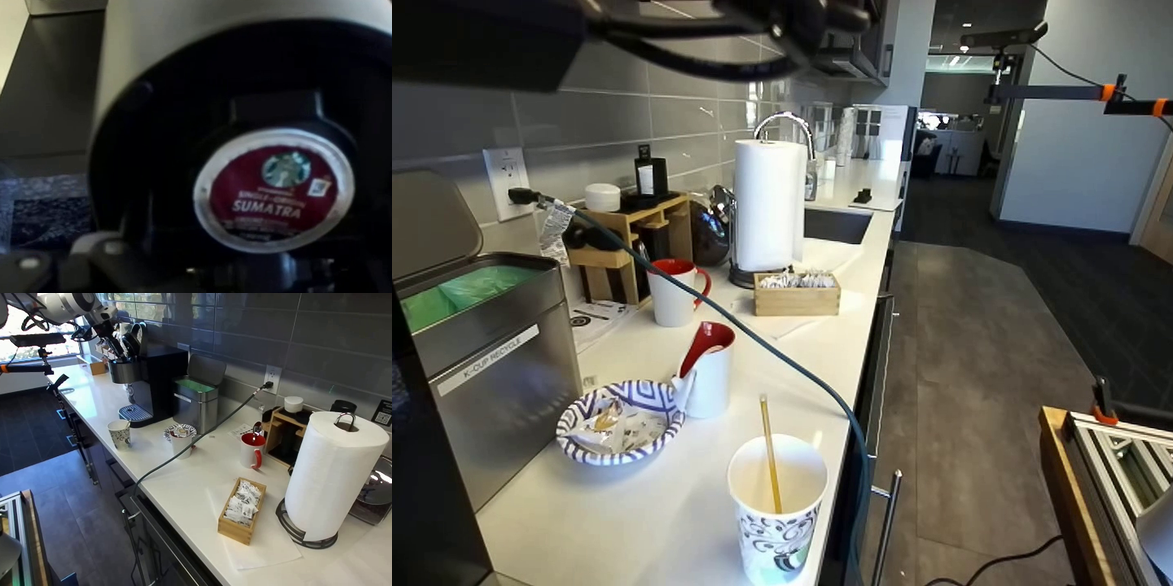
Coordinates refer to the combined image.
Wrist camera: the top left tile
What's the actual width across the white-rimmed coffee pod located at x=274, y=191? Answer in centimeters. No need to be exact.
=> 5
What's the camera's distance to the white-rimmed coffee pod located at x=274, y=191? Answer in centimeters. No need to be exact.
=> 16
